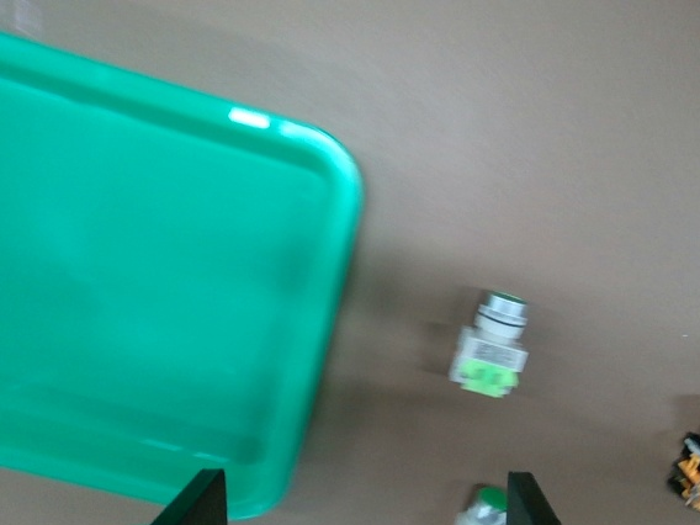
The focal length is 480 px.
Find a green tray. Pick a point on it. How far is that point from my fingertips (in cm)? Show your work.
Where the fingertips would meet: at (368, 481), depth ≈ 16.4 cm
Green tray: at (179, 222), depth ≈ 30.9 cm
Ahead = object depth - fingertip depth = 30.9 - 16.4 = 14.5 cm
Right of the fingertips ≈ -13.2 cm
Down from the fingertips ≈ -11.3 cm
Total distance = √(ahead² + right² + down²) = √(14.5² + (-13.2)² + (-11.3)²) = 22.6 cm
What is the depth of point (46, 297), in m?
0.32
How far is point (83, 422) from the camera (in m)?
0.34
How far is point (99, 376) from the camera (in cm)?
33.2
